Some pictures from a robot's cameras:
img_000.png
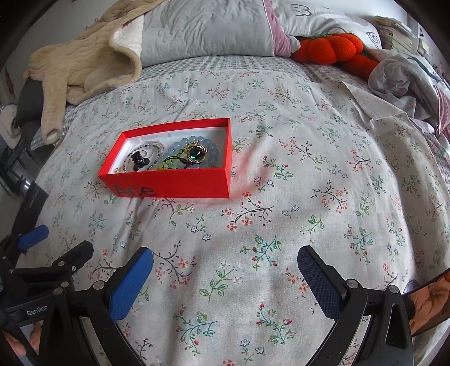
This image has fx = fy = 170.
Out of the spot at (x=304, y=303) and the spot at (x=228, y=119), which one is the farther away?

spot at (x=228, y=119)

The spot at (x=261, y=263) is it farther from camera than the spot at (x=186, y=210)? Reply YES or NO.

NO

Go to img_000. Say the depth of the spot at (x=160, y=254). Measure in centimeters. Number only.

18.4

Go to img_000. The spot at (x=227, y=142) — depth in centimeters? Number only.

19.0

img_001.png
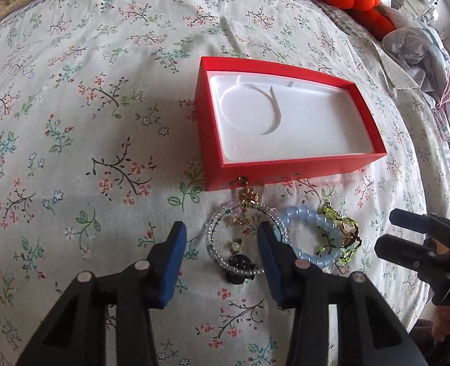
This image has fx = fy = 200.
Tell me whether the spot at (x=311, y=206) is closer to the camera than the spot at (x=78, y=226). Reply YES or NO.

NO

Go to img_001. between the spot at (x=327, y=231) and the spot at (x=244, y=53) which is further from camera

spot at (x=244, y=53)

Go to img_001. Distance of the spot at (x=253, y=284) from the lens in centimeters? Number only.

15.0

